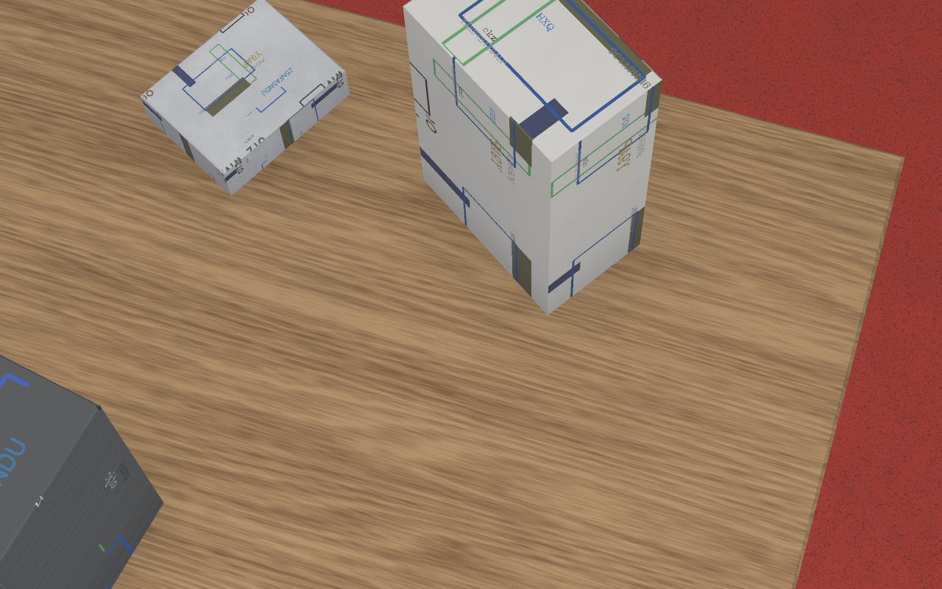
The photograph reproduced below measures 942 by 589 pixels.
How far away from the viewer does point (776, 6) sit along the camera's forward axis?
5.519 ft

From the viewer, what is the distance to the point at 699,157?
919mm

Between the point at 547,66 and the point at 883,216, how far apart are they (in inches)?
9.52

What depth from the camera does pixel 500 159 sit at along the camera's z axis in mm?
790

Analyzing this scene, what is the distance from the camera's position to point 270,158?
922mm

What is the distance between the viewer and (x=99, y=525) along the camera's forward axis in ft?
2.57

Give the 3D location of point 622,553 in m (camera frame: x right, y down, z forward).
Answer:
(0.072, 0.123, 0.836)

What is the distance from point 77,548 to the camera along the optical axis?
0.77 meters

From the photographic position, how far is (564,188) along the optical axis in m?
0.77

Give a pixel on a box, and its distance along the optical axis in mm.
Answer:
[246,95], 912 mm

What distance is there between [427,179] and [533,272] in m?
0.09

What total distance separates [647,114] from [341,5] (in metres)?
0.97

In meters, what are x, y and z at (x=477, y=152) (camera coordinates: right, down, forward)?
(0.003, -0.066, 0.811)

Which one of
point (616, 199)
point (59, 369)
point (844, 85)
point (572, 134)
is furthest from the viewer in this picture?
point (844, 85)

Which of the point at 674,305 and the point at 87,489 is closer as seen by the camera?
the point at 87,489

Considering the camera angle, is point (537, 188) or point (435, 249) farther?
point (435, 249)

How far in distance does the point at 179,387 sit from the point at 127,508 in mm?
87

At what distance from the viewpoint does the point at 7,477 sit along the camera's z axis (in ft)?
2.34
